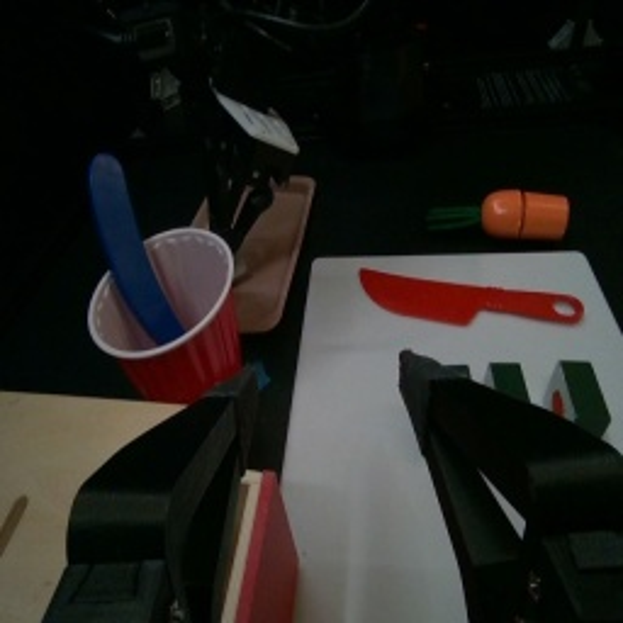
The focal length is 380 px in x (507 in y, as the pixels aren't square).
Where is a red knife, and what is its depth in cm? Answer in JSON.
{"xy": [444, 302], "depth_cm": 33.9}
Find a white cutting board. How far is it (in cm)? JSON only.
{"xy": [373, 541], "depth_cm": 23.9}
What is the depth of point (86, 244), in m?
0.495
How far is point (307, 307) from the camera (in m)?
0.363
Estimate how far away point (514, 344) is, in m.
0.305
